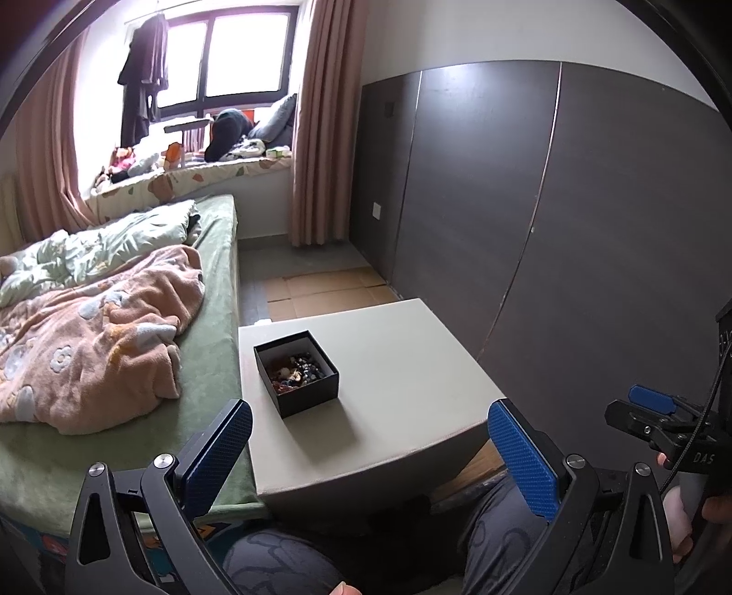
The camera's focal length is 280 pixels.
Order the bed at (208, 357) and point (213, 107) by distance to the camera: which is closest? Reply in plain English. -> In this photo, of the bed at (208, 357) and point (213, 107), the one closer to the camera is the bed at (208, 357).
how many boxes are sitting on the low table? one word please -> one
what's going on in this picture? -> a gripper is facing a pale low table with a black box of small trinkets on it, next to an unmade bed in a bedroom with a window and a dark panelled wall.
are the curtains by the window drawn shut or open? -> pulled open
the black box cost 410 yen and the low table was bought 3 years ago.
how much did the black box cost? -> the black box cost 410 yen.
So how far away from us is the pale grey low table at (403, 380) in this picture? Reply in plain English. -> From where the picture was taken, the pale grey low table at (403, 380) is about 48.3 cm away.
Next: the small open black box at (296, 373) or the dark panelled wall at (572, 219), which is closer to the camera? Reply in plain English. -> For the small open black box at (296, 373) versus the dark panelled wall at (572, 219), closer to the camera is the small open black box.
